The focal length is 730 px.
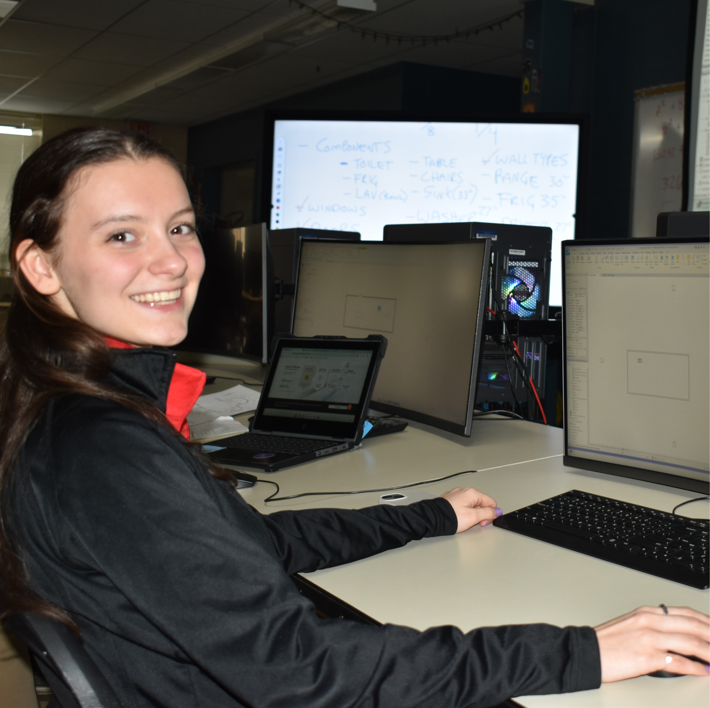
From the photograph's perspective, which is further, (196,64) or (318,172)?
(196,64)

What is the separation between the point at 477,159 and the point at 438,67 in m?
2.63

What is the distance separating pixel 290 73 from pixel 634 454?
19.1 ft

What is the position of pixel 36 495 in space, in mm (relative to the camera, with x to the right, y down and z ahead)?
(-290, 129, 663)

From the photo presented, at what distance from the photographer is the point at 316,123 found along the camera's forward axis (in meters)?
3.79

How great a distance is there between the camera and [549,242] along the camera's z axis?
6.68ft

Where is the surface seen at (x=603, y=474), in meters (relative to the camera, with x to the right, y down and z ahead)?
(0.47, 0.23, 1.37)

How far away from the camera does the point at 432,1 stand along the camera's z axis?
14.6 feet

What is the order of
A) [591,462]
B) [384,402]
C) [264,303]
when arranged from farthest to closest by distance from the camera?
[264,303] → [384,402] → [591,462]

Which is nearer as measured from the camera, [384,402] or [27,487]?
[27,487]

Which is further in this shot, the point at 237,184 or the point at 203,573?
the point at 237,184

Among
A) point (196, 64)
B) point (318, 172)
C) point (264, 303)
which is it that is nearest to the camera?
point (264, 303)

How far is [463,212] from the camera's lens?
3793mm

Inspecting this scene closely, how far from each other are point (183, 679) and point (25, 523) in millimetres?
212

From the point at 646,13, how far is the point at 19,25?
13.8 ft

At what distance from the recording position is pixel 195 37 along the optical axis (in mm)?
5465

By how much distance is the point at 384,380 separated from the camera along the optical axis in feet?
5.90

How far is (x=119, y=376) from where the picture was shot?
30.1 inches

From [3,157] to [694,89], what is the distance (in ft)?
10.5

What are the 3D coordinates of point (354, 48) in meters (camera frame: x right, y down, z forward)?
(-0.01, -2.32, 5.53)

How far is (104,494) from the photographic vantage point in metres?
0.64

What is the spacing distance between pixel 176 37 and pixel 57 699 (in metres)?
5.58

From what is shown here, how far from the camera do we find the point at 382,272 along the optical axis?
1.78 meters
